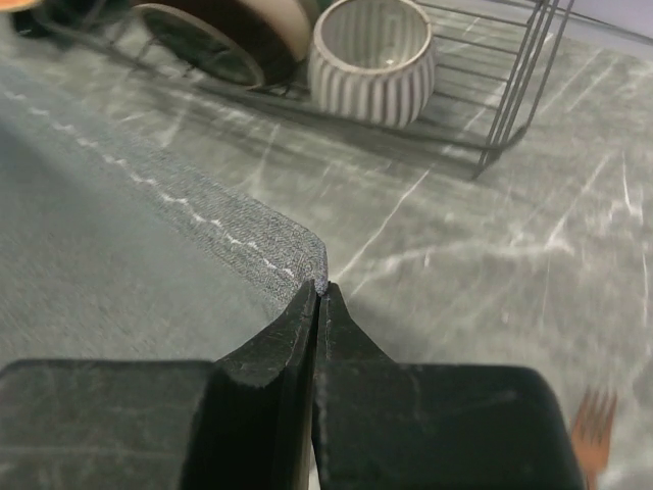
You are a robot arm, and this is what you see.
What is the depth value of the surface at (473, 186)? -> about 35.4 centimeters
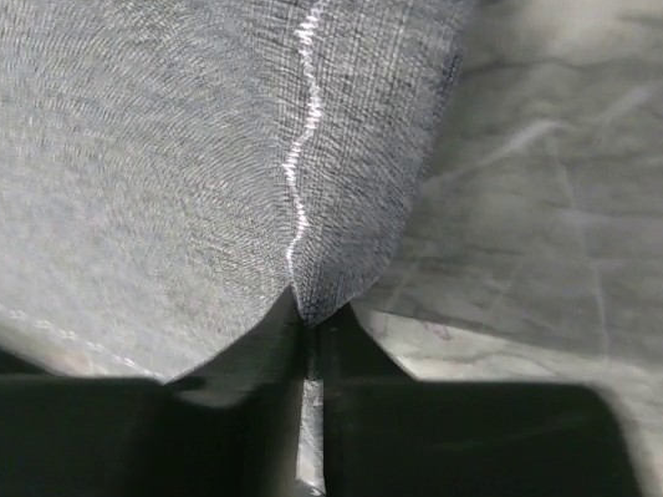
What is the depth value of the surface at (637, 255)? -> about 9.7 centimeters
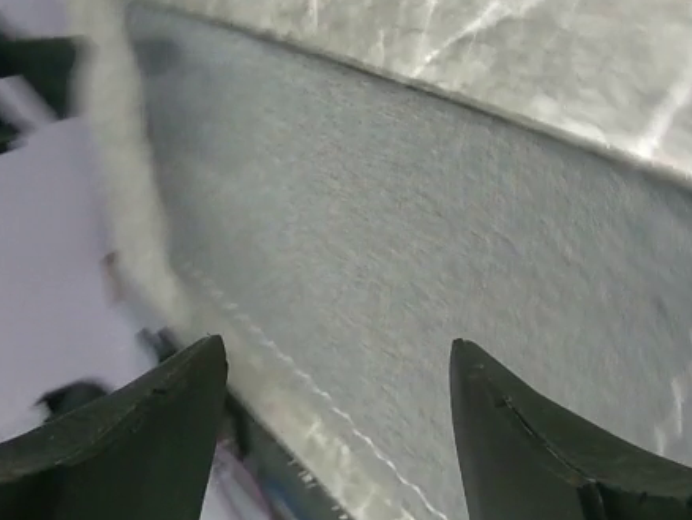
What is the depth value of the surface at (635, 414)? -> about 22.2 centimeters
